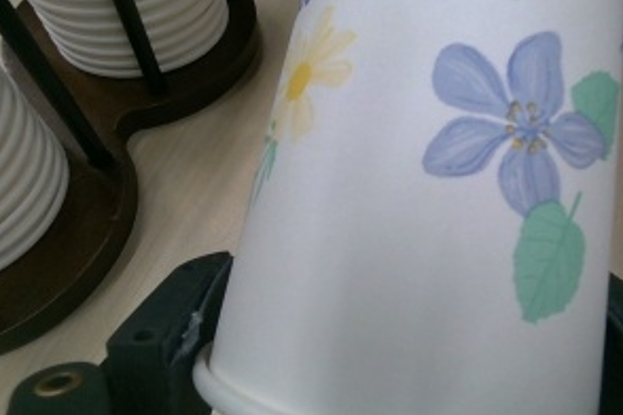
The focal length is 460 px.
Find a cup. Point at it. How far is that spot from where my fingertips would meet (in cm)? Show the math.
Where the fingertips would meet: at (378, 282), depth ~ 11.4 cm
Cup: at (420, 210), depth ~ 4.8 cm
Ahead = object depth - fingertip depth = 4.8 - 11.4 = -6.6 cm
Right of the fingertips ~ -0.1 cm
Down from the fingertips ~ -1.2 cm
Straight-line distance = sqrt(ahead**2 + right**2 + down**2) = sqrt((-6.6)**2 + (-0.1)**2 + (-1.2)**2) = 6.7 cm
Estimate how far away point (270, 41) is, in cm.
21.2
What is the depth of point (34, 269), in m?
0.14
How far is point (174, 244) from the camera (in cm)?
16.2
